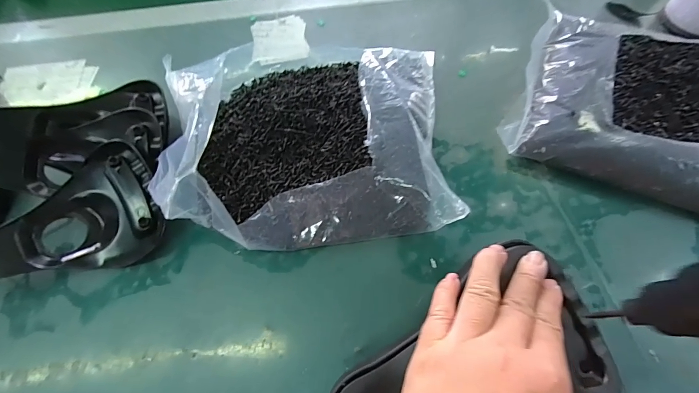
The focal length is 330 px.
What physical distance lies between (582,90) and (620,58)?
0.060m

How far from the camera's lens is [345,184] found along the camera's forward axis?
0.298m

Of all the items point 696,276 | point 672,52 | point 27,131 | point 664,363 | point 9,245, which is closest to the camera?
point 696,276

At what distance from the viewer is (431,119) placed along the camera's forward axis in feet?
1.089

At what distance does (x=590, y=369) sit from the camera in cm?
21.9

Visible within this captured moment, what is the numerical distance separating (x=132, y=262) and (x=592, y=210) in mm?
417

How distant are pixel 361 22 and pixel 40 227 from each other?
398 mm

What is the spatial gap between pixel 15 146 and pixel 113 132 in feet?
0.255

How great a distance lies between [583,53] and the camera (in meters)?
0.352

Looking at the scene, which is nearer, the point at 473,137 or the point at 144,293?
the point at 144,293

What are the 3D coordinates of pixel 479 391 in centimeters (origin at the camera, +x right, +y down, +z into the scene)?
(6.0, 9.1, 15.5)

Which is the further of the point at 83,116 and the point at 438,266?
the point at 83,116

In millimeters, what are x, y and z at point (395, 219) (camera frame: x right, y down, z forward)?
(41, 21, 297)

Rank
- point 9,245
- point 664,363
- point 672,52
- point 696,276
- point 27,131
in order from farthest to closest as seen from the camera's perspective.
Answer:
point 672,52 > point 27,131 > point 9,245 > point 664,363 > point 696,276

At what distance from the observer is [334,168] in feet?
1.027

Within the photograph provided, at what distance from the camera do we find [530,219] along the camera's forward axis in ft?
0.998

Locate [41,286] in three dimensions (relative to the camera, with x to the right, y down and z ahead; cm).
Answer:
(-27.2, 7.9, 29.4)

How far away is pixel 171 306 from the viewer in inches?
11.34

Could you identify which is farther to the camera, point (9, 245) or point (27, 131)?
point (27, 131)

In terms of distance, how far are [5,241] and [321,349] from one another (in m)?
0.273

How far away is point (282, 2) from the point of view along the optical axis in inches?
17.27

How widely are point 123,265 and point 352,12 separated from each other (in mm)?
384

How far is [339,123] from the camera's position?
32.3cm
